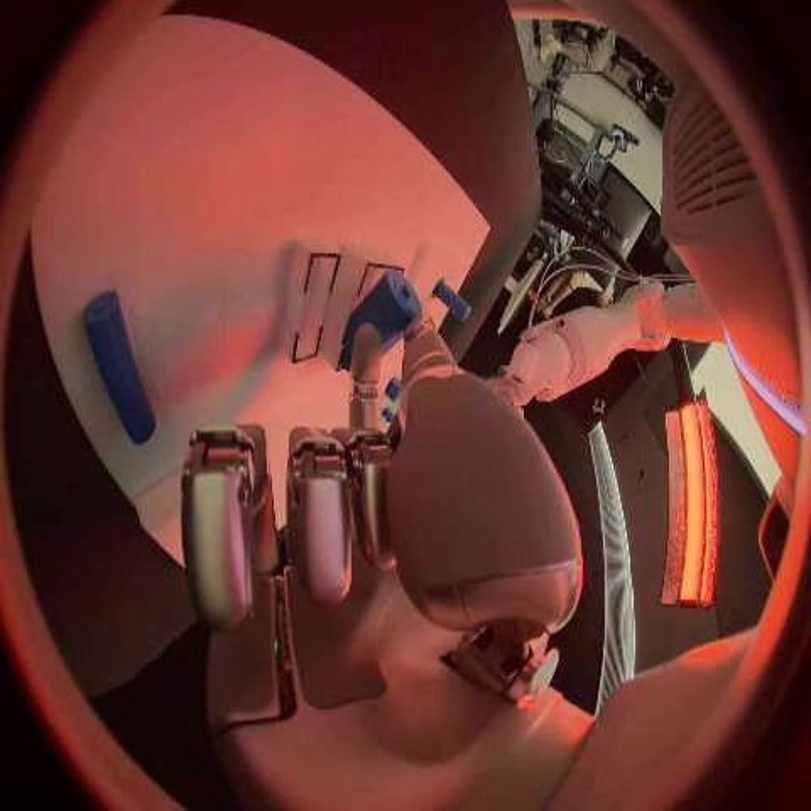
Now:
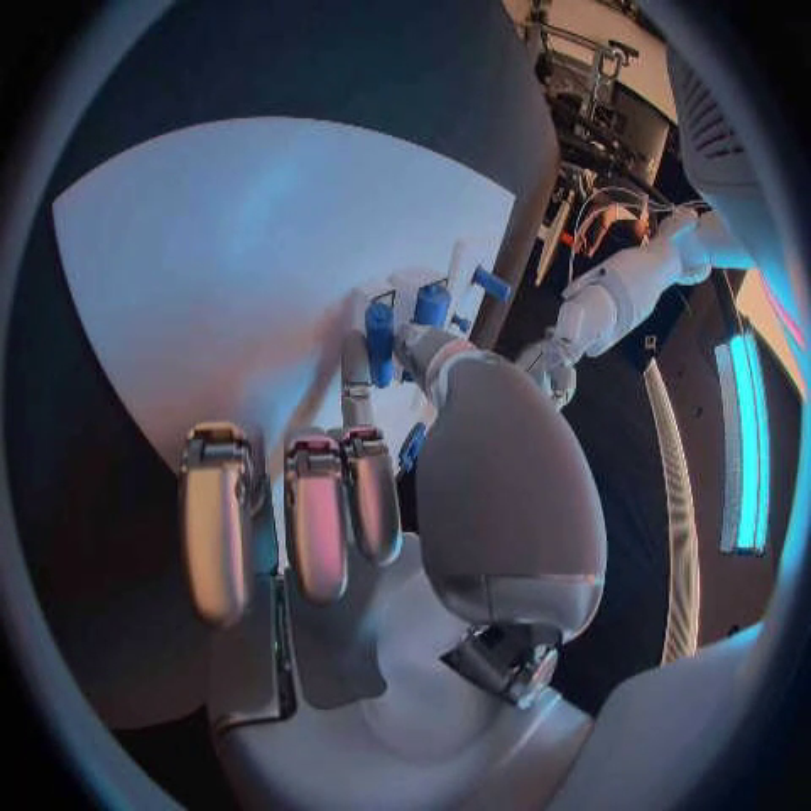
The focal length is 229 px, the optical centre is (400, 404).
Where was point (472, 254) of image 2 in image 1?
[438, 262]
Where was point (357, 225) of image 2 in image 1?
[320, 168]
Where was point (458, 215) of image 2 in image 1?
[430, 214]
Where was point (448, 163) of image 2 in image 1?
[429, 154]
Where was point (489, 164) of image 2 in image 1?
[470, 179]
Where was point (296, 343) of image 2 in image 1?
[226, 271]
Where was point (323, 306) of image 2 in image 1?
[265, 241]
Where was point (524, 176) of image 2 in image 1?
[503, 211]
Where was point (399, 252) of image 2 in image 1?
[360, 221]
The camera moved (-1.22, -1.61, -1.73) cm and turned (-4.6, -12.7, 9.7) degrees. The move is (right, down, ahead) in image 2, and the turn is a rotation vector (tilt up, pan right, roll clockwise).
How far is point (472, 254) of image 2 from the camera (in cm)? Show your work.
Match in image 1: (438, 262)
Lens distortion: too large to triangulate
Depth by eye ≈ 21.1 cm
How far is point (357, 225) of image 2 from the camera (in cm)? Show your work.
Match in image 1: (320, 168)
Lens distortion: too large to triangulate
Depth by eye ≈ 9.6 cm
